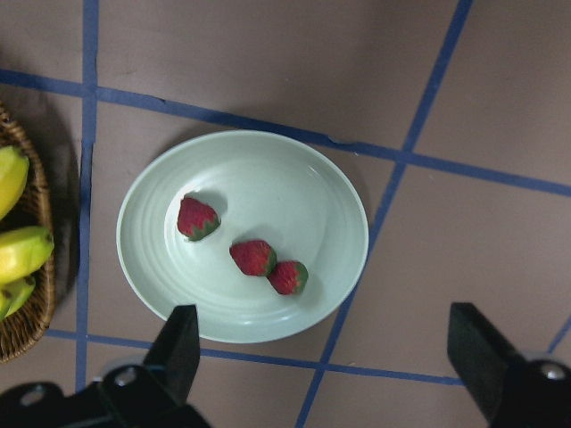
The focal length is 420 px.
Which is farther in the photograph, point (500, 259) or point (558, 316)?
point (558, 316)

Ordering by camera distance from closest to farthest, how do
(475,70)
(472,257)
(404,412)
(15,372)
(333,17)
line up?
(333,17) → (475,70) → (472,257) → (15,372) → (404,412)

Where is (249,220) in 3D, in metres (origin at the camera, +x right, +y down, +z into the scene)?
(-0.036, 0.006, 0.345)

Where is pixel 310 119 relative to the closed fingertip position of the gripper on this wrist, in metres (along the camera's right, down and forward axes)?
(0.002, -0.109, 0.154)

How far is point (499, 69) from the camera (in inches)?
11.95

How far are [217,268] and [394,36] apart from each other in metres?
0.23

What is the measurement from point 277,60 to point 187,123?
8.0 cm

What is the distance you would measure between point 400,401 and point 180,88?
397 mm

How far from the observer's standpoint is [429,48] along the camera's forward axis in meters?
0.29

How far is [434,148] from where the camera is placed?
1.082 feet

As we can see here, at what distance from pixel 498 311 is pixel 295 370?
21.2 centimetres

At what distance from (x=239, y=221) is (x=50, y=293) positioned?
0.16 metres

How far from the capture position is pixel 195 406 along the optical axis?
44.6cm

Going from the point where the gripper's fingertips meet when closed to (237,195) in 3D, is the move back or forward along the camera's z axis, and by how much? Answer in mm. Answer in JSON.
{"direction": "forward", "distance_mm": 173}

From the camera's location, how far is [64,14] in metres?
0.27

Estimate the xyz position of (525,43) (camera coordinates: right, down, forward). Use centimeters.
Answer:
(16.6, -12.1, 29.6)

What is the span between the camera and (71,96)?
0.968ft

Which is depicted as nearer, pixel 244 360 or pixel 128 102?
pixel 128 102

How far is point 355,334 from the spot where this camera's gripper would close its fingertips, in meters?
0.27

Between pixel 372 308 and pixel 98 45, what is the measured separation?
0.32m

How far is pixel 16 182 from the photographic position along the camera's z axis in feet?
0.87

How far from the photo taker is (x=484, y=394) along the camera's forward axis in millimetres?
117

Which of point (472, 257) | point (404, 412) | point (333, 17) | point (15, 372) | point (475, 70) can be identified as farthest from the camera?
point (404, 412)

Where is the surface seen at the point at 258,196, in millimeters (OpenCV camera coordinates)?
(-27, -13, 335)

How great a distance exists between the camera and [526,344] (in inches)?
17.21

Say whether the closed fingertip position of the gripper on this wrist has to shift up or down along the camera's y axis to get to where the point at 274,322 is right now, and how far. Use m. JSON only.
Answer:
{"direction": "down", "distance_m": 0.061}

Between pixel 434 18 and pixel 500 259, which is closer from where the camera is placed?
pixel 434 18
